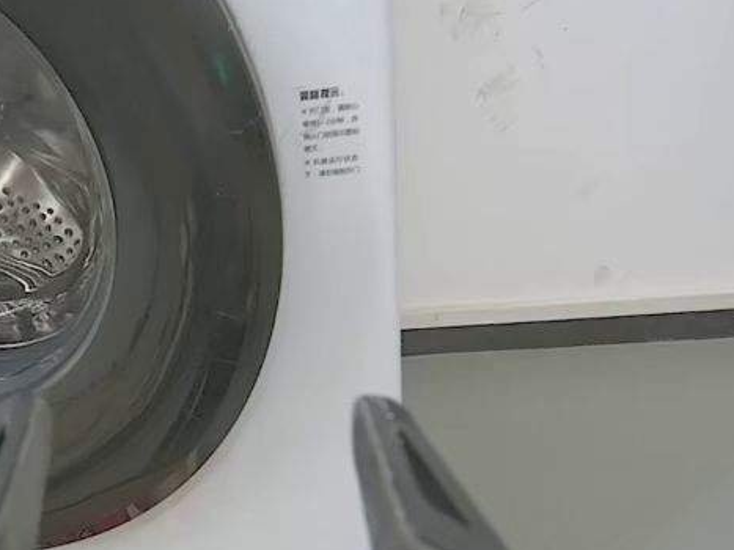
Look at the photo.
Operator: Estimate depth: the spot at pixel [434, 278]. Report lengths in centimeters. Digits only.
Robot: 112.5
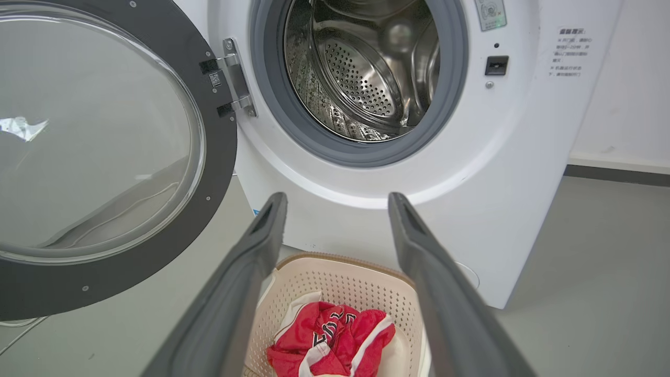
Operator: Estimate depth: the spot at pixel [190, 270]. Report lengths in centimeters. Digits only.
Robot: 75.9
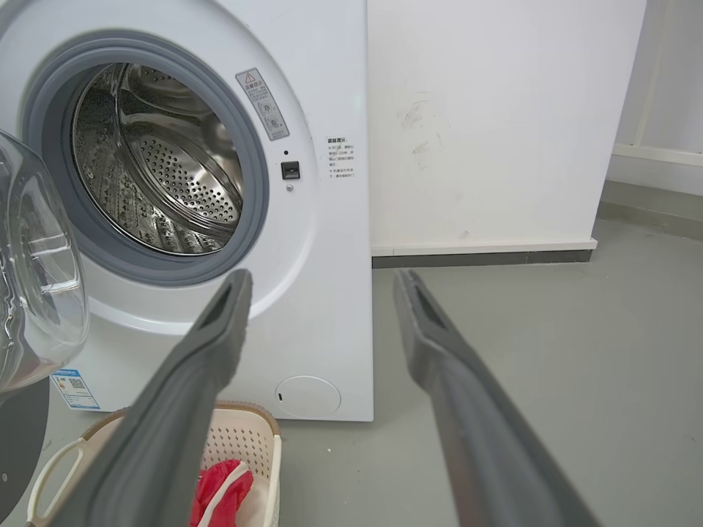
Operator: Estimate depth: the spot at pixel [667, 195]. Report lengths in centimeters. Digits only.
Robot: 139.9
